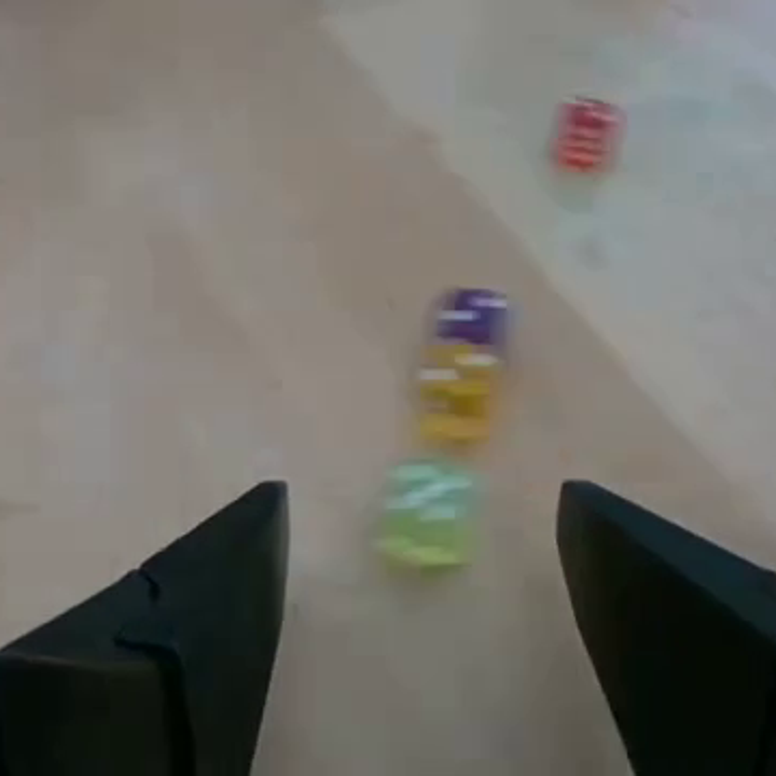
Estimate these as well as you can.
Operator: If the gripper moves left in the camera's view, relative to the tiny red die at (589, 117) is it heading toward it or away from it?
Robot: away from it
Operator: To push the tiny red die at (589, 117) off the nearer of the photo's left and right edges, which side of it do I poke, left or right?
Robot: left
Operator: For which would a laser rangefinder at the camera measure a shorter light flight time: the green die at (430, 503) or the tiny red die at (589, 117)?
Robot: the green die
